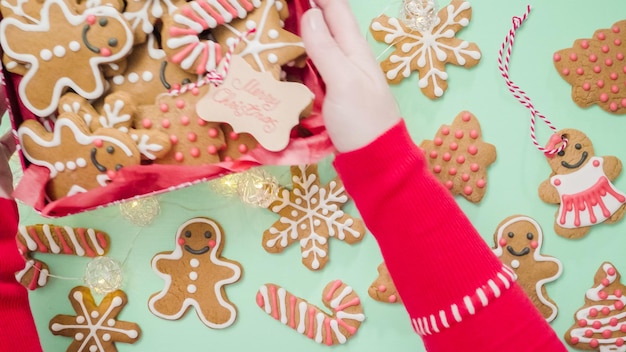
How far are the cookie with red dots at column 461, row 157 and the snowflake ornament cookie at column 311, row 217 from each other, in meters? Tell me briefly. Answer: Approximately 0.134 m.
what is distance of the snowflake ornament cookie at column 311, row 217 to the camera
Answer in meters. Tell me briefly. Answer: 0.770 m, roughly.
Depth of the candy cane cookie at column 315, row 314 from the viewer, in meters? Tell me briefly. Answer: Estimated at 0.763 m.
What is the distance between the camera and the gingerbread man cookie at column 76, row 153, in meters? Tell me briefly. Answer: The gingerbread man cookie at column 76, row 153 sits about 0.675 m away.
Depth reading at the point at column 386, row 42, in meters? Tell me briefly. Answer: 0.769 m or so.
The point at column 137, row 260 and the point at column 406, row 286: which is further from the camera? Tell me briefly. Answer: Farther: the point at column 137, row 260
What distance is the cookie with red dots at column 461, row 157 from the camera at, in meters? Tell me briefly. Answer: Depth: 0.756 m.
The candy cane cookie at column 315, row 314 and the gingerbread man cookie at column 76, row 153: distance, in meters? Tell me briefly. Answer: It comes to 0.236 m.
